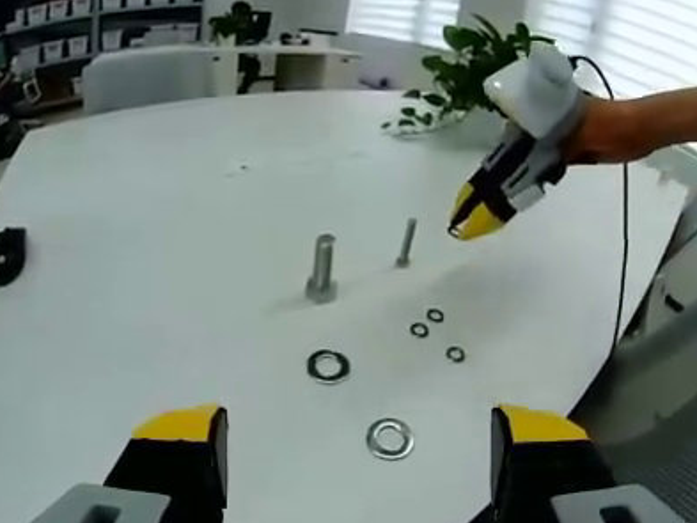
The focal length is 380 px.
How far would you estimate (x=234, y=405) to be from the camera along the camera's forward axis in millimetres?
262

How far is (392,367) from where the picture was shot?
31.2 cm

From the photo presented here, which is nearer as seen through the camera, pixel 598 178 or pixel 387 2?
pixel 598 178

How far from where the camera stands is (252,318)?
33.9 cm

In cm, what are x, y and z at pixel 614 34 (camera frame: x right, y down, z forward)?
(184.5, -154.7, 174.5)

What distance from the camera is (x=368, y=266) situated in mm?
428

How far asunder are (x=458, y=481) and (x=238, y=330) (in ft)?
0.731

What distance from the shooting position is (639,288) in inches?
18.30

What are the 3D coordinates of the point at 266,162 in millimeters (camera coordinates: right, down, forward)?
(-147, -178, 647)

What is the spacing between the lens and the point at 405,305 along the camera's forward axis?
381mm

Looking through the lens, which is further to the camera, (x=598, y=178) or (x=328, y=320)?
(x=598, y=178)

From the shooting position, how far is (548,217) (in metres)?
0.621

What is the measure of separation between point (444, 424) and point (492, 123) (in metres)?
0.892

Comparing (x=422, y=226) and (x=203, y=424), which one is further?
(x=422, y=226)

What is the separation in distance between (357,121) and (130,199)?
2.156 ft

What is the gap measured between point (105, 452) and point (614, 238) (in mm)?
820

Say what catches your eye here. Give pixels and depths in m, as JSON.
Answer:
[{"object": "large upright bolt", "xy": [321, 268], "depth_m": 0.352}]

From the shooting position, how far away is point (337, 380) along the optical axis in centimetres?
29.5
